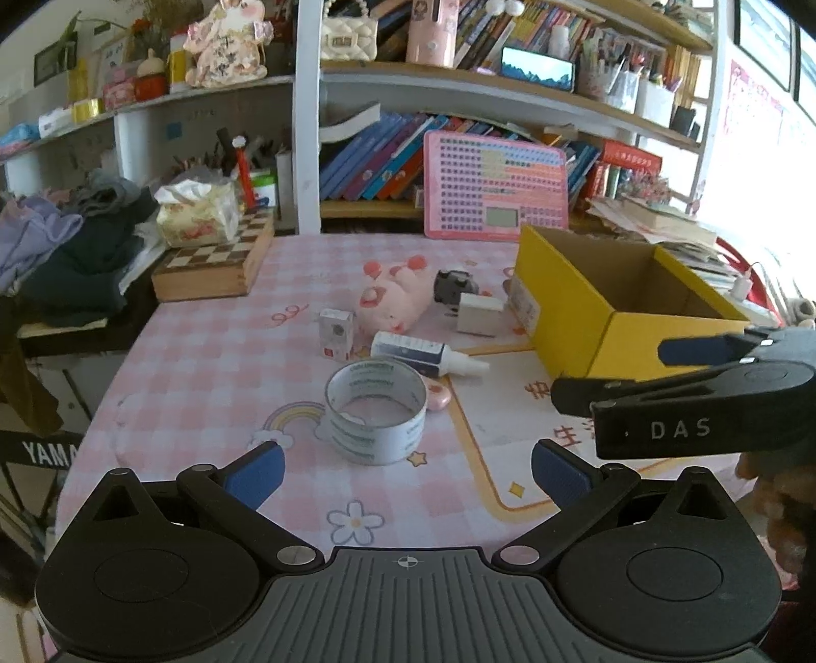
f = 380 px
[request] Left or right: which way does the white block located at column 480, row 314 travel to reach the yellow box located at column 613, row 323 in this shot? Format: JSON
[reply] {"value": "right"}
[request] With the gripper camera view in mind, would the white block located at column 480, row 314 be narrower than 10 cm? Format: JSON
[reply] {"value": true}
[request] To get the chessboard box located at column 225, row 270 over to the yellow box located at column 613, row 323, would it have to go right or left in the image? Format: JSON
[reply] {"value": "right"}
[request] Keeping the grey toy located at column 452, row 281 where it is, which way must the chessboard box located at column 225, row 270 be moved to reach it, right or left? Format: JSON
[reply] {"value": "right"}
[request] Would a robot that picked up the yellow box located at column 613, row 323 and carried it to the white block located at column 480, row 314 need to move it farther from the camera or closer to the camera? Format: JSON
[reply] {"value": "farther"}
[request] Which way, closer to the camera or farther from it, must the chessboard box located at column 225, row 270 be carried to arrive at the yellow box located at column 613, row 323? Format: JSON
[reply] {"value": "closer"}
[request] To be at the grey toy located at column 452, row 281, must the yellow box located at column 613, row 323 go farther from the camera or closer to it? Format: JSON
[reply] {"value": "farther"}
[request] Horizontal position check: is the tape roll located at column 381, row 378 right or left of the yellow box located at column 613, row 323 in the image? Format: JSON
[reply] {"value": "left"}
